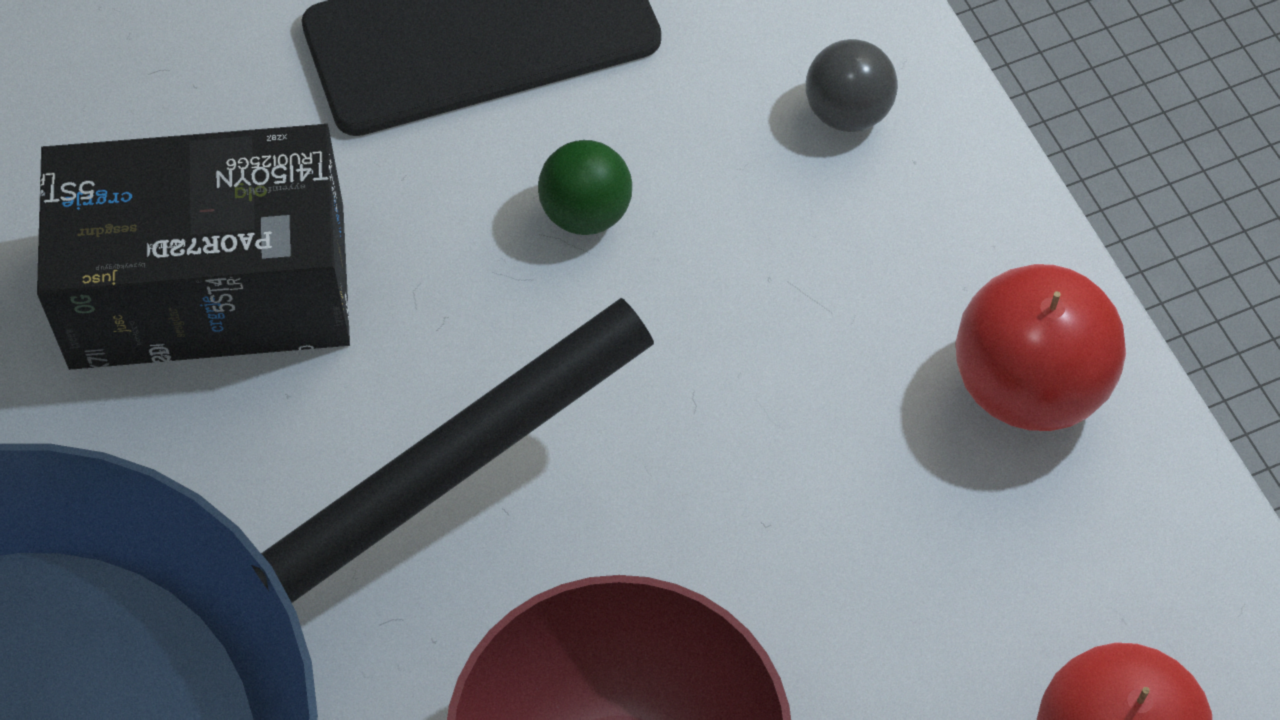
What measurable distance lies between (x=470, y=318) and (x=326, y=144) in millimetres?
94

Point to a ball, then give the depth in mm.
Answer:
[585,187], 951 mm

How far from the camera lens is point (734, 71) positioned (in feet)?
3.367

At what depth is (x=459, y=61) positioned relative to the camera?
3.339ft

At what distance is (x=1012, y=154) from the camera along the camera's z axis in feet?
3.298

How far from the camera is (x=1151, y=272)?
1932 mm

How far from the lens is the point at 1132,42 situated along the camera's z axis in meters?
2.051

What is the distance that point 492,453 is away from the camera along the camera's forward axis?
87.2 cm

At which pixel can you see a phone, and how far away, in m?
[462,51], 1.020 m

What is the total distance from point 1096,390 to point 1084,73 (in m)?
1.184

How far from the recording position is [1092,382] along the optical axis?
896mm

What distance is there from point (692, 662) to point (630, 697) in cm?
2.8

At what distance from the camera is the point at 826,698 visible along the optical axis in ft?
2.888

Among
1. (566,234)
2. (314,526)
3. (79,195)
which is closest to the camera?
(314,526)

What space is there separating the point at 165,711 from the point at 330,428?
13.4cm

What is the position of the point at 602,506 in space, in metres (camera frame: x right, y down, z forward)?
(-0.015, 0.058, 0.920)

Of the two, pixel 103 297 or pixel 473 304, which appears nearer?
pixel 103 297

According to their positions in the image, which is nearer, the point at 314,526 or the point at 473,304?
the point at 314,526

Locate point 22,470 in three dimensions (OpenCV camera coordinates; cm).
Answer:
(-23.6, 4.2, 88.4)
